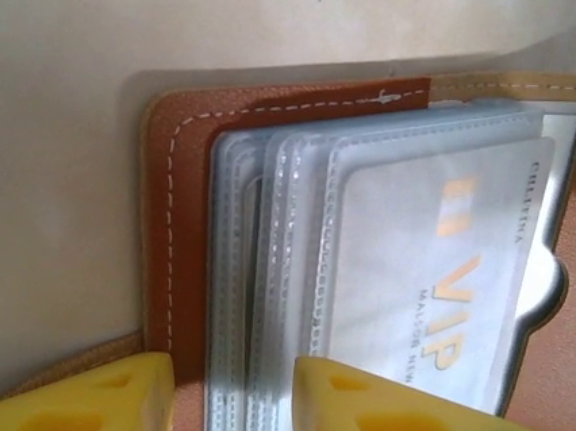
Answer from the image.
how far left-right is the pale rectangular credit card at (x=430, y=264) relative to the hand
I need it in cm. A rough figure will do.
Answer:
4 to the right
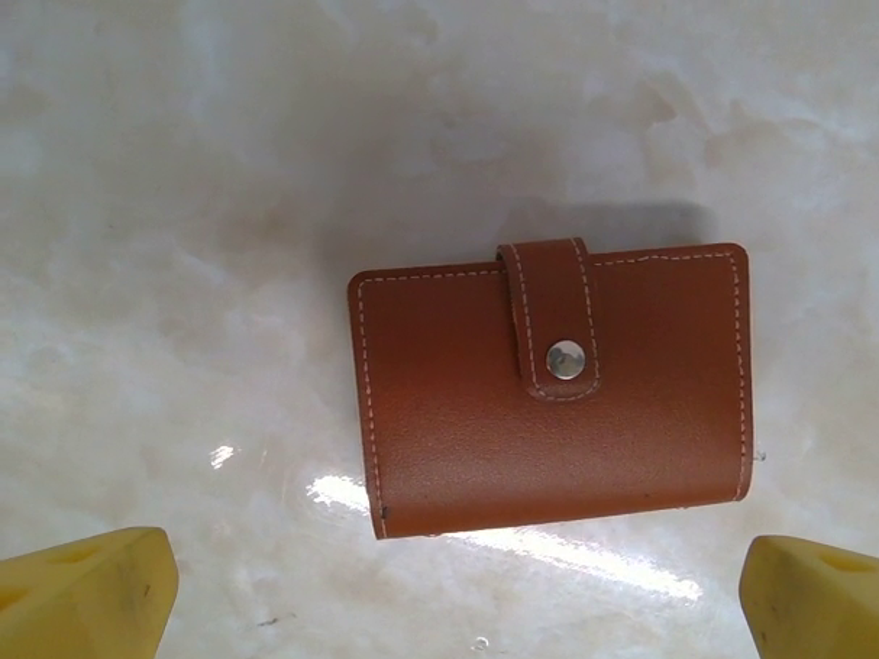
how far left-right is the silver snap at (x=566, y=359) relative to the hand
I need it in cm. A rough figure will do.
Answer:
3 to the right
